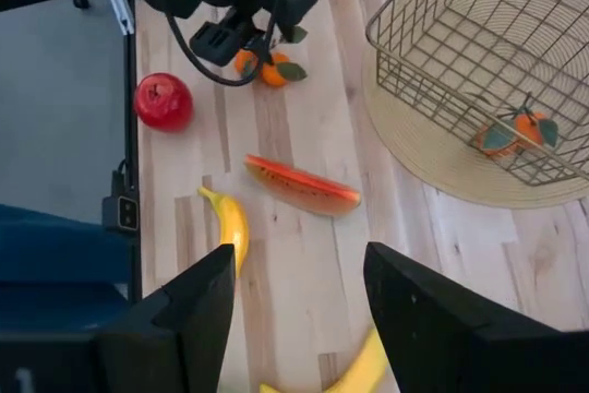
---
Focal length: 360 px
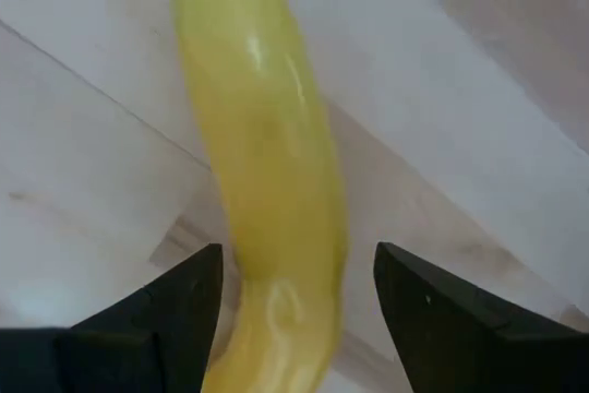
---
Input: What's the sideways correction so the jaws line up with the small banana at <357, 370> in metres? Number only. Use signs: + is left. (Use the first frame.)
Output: -0.096
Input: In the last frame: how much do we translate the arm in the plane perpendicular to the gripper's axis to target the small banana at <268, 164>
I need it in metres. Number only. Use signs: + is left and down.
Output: [0.010, -0.027]
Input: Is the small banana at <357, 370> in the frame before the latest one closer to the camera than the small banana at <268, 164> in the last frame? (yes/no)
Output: no
